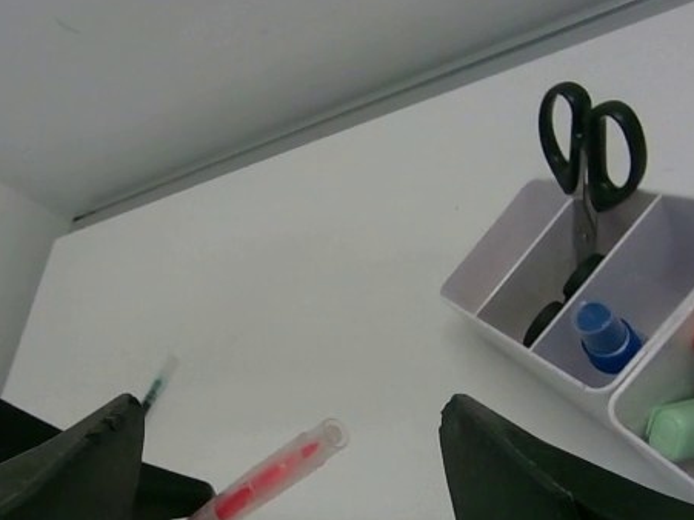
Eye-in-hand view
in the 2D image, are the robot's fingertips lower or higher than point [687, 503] Higher.
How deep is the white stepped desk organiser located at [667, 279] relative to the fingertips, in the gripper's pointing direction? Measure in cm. Approximately 12.0 cm.
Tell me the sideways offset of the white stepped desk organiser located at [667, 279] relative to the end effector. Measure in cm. Right by 17.8 cm.
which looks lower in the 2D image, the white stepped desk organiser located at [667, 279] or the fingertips The fingertips.
